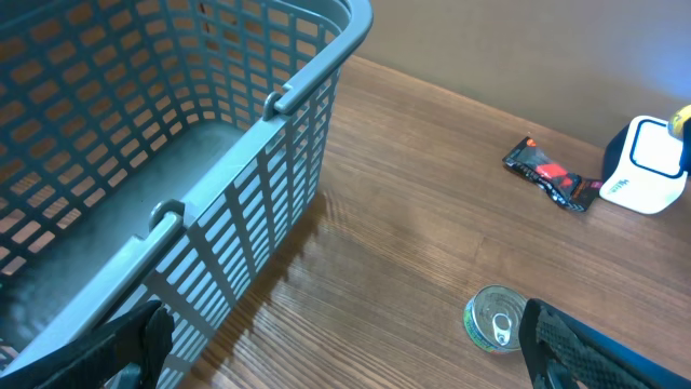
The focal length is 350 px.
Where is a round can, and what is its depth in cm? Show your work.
Position in the image: (492, 313)
Opposite edges: (488, 351), (498, 285)
Apparent size = √((498 − 488)² + (351 − 285)²) = 67 px
Physical size ≈ 7.7 cm
Depth = focal length × physical size ÷ apparent size = 350 × 7.7 ÷ 67 = 40.2 cm
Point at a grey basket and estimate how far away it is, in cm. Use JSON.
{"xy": [168, 93], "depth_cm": 47.3}
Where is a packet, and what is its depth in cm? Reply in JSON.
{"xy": [572, 190], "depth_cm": 54.2}
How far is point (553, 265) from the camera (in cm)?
48.1
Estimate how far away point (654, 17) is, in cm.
47.1
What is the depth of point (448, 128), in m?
0.620
